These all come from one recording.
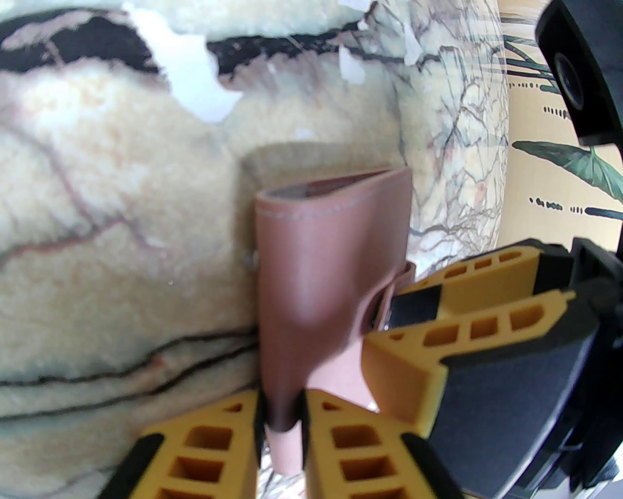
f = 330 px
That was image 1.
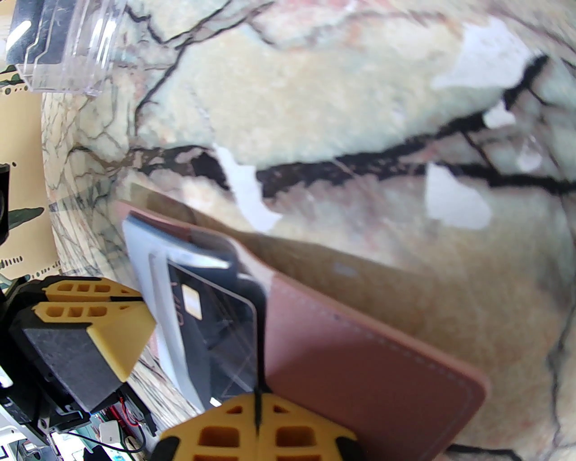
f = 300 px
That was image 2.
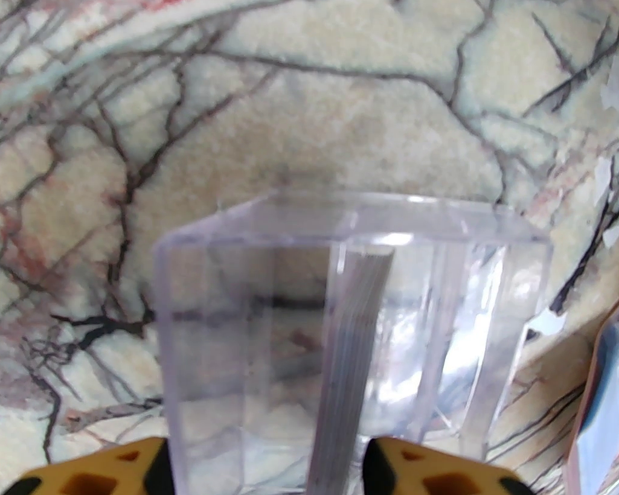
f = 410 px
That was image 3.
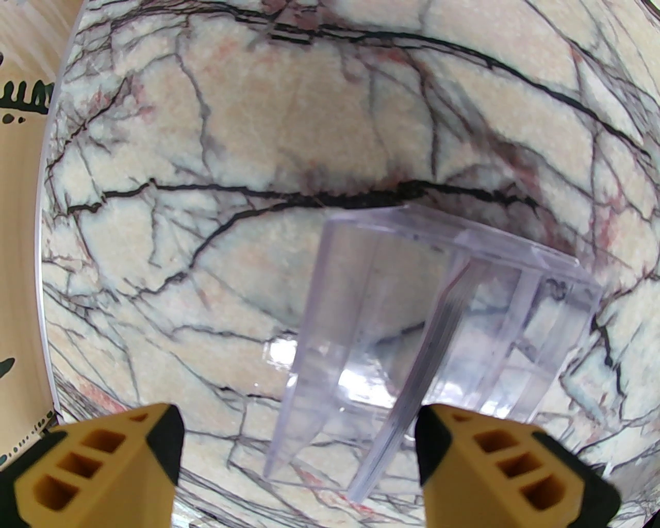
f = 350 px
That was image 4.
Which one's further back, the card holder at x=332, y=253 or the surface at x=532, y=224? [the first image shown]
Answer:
The surface at x=532, y=224
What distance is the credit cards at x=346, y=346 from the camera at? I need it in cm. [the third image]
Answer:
7.5 centimeters
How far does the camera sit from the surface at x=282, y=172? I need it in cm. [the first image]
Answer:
7.9 centimeters
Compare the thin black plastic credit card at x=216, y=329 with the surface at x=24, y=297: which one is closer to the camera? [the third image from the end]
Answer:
The thin black plastic credit card at x=216, y=329
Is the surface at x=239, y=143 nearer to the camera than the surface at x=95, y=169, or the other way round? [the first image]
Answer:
The surface at x=95, y=169
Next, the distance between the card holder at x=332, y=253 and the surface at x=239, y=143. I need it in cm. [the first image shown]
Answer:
3.2 centimeters
